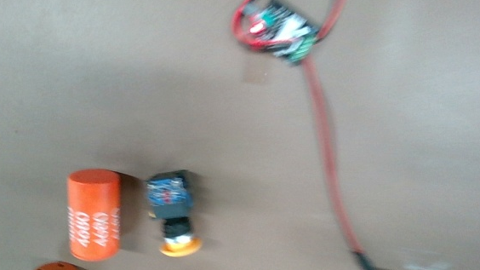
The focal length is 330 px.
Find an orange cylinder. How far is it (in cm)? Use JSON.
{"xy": [93, 188], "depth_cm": 30.3}
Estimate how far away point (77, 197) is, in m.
0.305
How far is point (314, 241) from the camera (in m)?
0.330
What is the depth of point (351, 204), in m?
0.315
